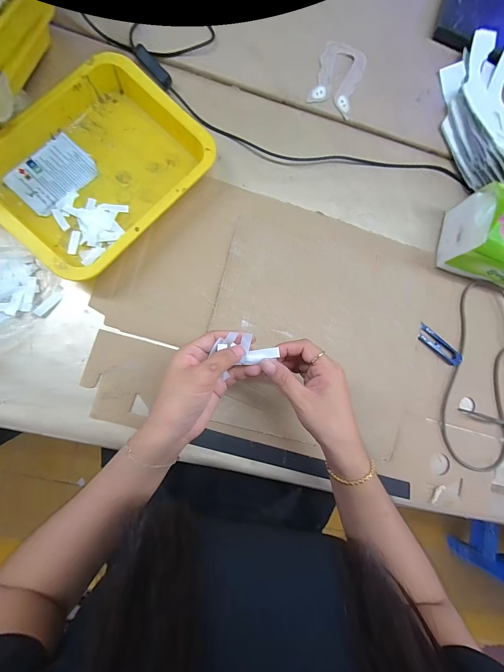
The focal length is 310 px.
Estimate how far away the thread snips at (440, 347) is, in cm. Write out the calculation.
Edge pixels: (418, 329), (460, 364)
Physical size ≈ 7.8 cm
Apparent size = √((460 − 418)² + (364 − 329)²) = 55 px
Depth = focal length × physical size ÷ apparent size = 310 × 7.8 ÷ 55 = 44.0 cm
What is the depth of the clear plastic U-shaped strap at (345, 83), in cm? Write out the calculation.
Edge pixels: (361, 52), (340, 114)
Physical size ≈ 9.9 cm
Apparent size = √((361 − 340)² + (114 − 52)²) = 65 px
Depth = focal length × physical size ÷ apparent size = 310 × 9.9 ÷ 65 = 47.2 cm
